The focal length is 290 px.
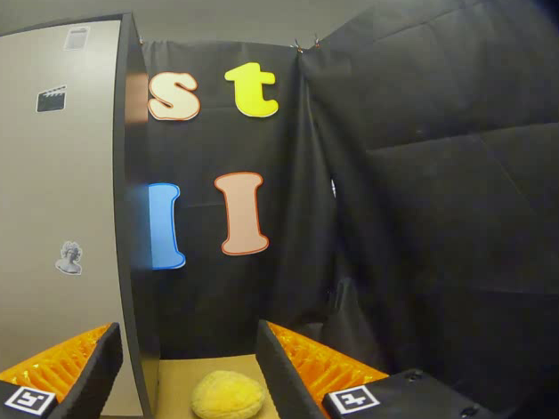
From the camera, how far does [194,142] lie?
2.913 feet

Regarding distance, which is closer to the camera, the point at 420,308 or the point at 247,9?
the point at 420,308

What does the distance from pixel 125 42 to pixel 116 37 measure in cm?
2.1

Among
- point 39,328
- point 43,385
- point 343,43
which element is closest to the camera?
point 43,385

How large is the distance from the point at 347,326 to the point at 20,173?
0.982 meters

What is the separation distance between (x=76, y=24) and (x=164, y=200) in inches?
23.79

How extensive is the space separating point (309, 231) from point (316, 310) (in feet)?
1.042

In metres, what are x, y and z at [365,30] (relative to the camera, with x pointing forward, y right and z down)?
(0.734, 0.342, -0.638)

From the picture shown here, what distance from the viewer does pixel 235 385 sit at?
480 millimetres

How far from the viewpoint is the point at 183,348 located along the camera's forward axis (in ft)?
2.728

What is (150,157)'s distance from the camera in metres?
0.825

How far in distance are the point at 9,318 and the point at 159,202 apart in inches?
22.87

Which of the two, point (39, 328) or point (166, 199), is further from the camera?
point (166, 199)

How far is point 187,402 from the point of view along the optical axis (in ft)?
1.608

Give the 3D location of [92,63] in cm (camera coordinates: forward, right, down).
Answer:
(29.3, -25.0, -24.8)

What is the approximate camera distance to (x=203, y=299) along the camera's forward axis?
868 mm

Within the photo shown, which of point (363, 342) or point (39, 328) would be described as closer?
point (39, 328)

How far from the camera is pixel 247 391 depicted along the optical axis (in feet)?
1.535

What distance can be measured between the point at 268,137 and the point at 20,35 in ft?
2.754

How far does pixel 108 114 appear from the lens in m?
0.310

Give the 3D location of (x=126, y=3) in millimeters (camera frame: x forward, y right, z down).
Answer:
(791, -556, -1044)

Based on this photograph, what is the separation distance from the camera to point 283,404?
0.096m

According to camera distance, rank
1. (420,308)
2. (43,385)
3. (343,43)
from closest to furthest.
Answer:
(43,385) < (420,308) < (343,43)
